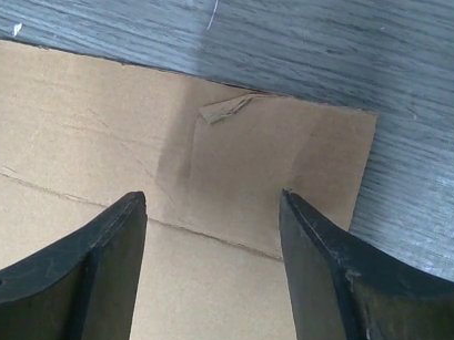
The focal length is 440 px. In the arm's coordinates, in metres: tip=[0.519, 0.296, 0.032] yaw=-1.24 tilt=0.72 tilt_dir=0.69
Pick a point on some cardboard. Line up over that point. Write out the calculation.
Cardboard: pixel (89, 130)
Going straight down, the gripper lands at: (218, 189)
Offset right in the picture ≈ -0.053 m
Offset up in the picture ≈ 0.019 m
Picture right, in the arm's axes = (cos(yaw), sin(yaw)) = (cos(-1.24), sin(-1.24)) = (0.325, -0.946)
Picture up, in the arm's axes = (-sin(yaw), cos(yaw)) = (0.946, 0.325)
Move = offset right * picture right + offset up * picture up = -0.053 * (0.325, -0.946) + 0.019 * (0.946, 0.325) = (0.001, 0.056) m
Goal = tip + move = (0.519, 0.296) + (0.001, 0.056) = (0.520, 0.352) m
Distance to move = sqrt(0.001^2 + 0.056^2) = 0.056 m
Lined up already (within 0.02 m)? 0.056 >= 0.02, so no
